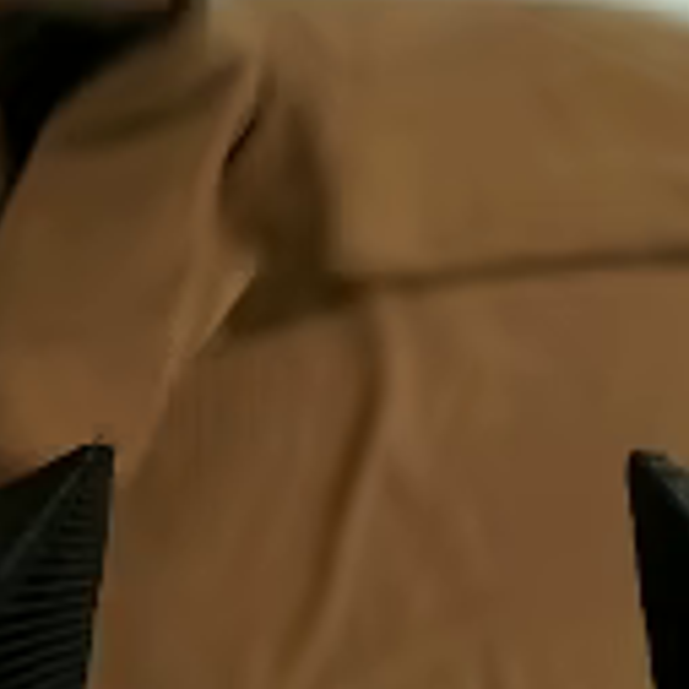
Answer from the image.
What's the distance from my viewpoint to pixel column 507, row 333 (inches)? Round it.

It's 17 inches away.

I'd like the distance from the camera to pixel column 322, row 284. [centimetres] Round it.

Somewhere near 39 centimetres.

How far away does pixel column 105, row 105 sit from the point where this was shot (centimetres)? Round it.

About 33 centimetres from the camera.

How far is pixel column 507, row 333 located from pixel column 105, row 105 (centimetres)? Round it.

I get 16 centimetres.

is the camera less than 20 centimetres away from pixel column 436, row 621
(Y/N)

N.

